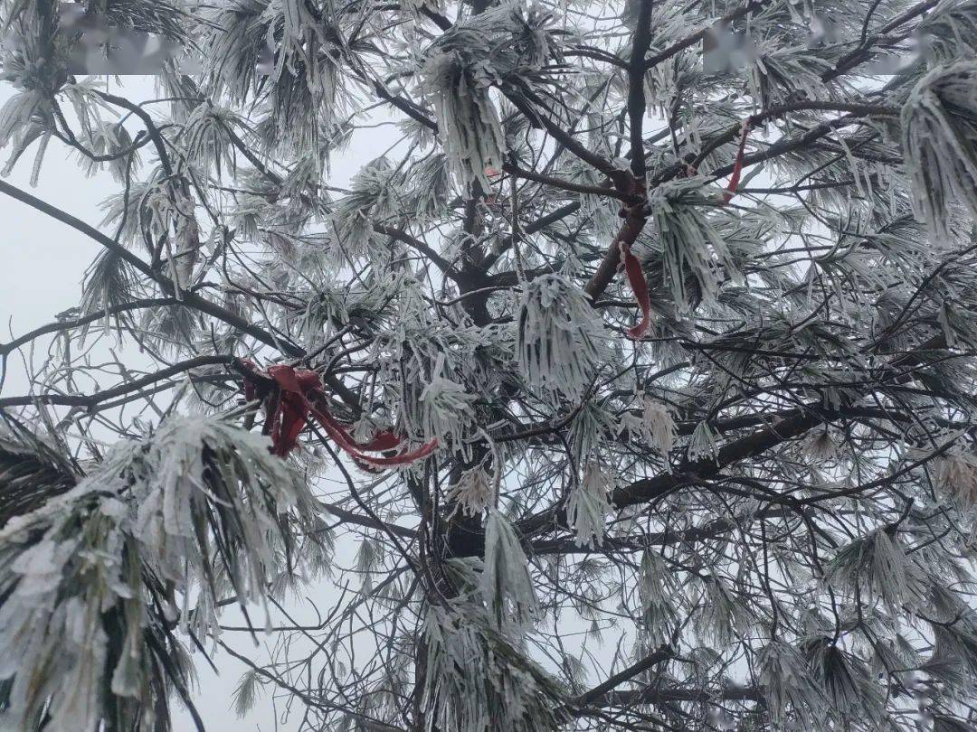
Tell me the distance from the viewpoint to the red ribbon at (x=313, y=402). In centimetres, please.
I'd estimate 133.2cm.
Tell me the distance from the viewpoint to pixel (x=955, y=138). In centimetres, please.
I'd estimate 99.7cm.
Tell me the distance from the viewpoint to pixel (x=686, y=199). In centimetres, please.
I'd estimate 122.8cm.
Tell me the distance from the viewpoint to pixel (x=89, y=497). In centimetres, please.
I'd estimate 88.4cm.
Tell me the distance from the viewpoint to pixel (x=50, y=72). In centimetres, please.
I'd estimate 135.7cm.
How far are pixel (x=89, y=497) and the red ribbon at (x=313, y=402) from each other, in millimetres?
About 473mm.
